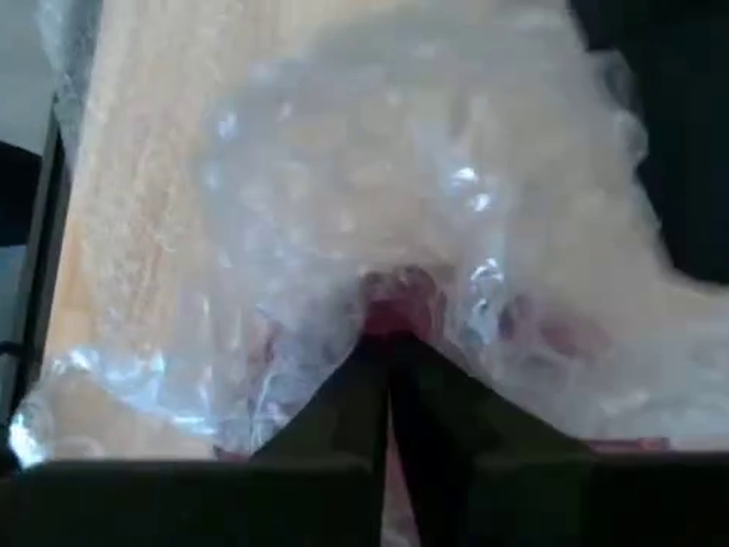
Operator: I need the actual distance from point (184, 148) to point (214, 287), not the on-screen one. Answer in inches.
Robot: 2.8 in.
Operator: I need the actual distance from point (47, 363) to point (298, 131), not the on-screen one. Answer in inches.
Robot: 6.3 in.
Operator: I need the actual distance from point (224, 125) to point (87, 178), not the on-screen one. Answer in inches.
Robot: 2.9 in.
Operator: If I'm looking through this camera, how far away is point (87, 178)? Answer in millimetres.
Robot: 236 mm.
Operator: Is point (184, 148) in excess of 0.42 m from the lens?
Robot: No.
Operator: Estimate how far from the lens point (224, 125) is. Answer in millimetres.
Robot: 229 mm.
